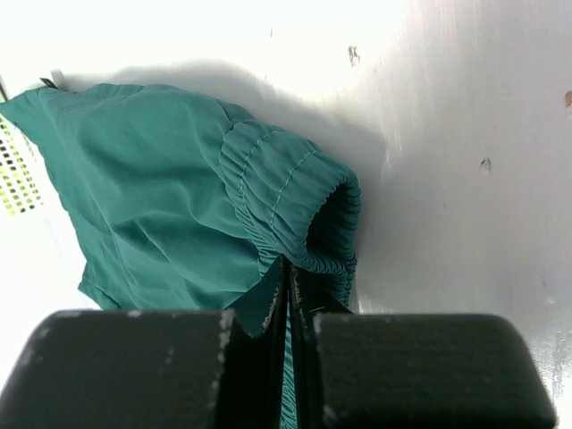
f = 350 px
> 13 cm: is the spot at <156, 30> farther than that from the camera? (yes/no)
Yes.
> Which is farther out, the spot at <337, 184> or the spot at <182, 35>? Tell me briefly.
The spot at <182, 35>, I'd say.
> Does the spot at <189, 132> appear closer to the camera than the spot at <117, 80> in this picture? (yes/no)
Yes.
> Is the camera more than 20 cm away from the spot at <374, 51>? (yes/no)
No.
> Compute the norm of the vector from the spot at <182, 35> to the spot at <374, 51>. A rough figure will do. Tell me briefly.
The distance is about 12 cm.
